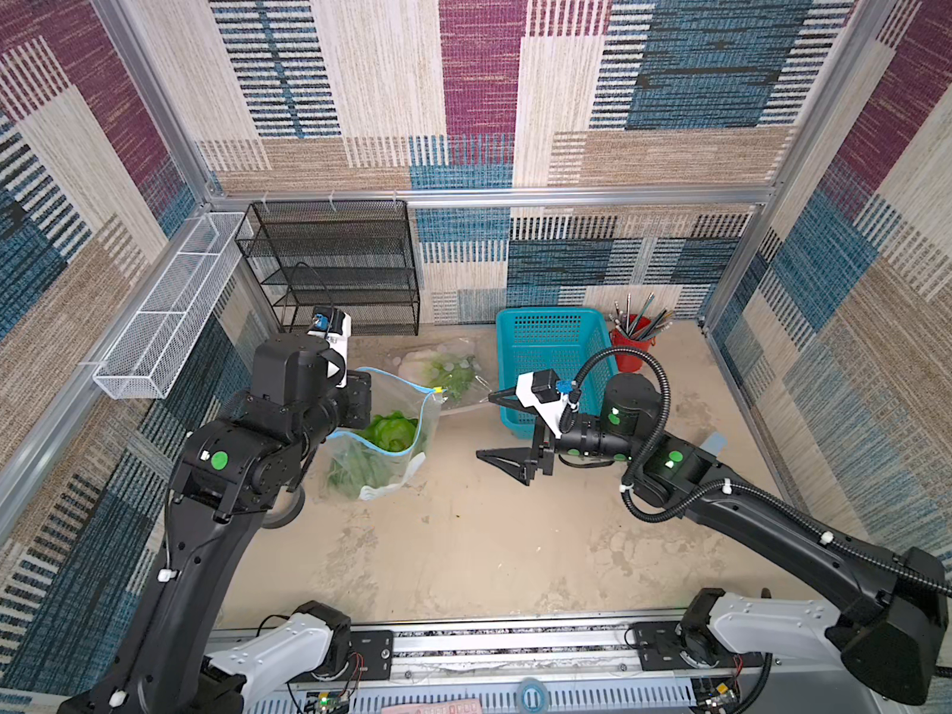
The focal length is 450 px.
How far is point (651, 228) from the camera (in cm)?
105.7
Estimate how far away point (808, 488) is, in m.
0.914
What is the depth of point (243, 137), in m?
0.864
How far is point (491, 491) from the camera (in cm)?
92.9
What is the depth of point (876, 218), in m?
0.736
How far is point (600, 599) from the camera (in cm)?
80.7
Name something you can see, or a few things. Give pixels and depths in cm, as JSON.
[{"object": "white wire mesh tray", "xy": [188, 289], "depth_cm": 82.9}]
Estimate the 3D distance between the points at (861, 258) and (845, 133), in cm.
23.1
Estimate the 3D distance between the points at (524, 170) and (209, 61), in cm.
58.7
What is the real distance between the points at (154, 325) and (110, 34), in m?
0.456
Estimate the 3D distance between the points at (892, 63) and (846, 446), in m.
0.628
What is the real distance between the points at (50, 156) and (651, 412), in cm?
84.2
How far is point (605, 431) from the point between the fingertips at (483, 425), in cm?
16.5
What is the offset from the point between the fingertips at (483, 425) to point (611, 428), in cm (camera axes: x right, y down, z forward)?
15.2, -0.7, -8.5
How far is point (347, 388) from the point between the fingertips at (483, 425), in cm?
19.4
